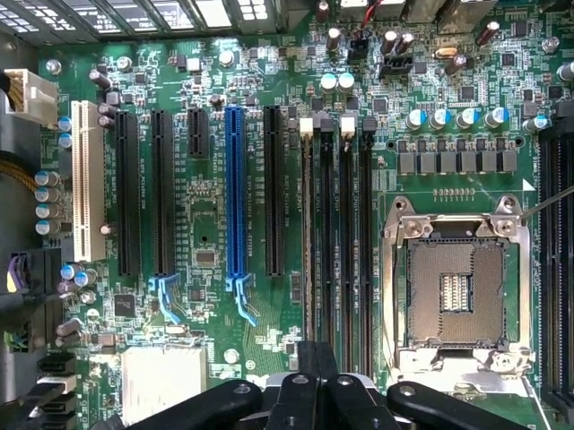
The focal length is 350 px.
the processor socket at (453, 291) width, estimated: 7.8cm
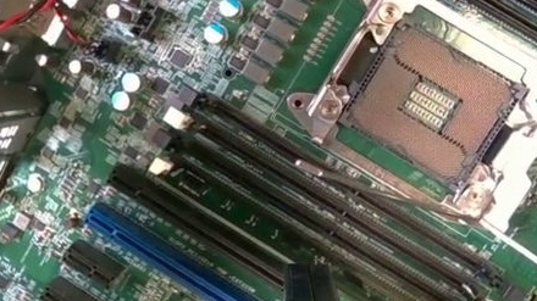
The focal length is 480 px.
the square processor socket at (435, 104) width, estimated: 5.8cm
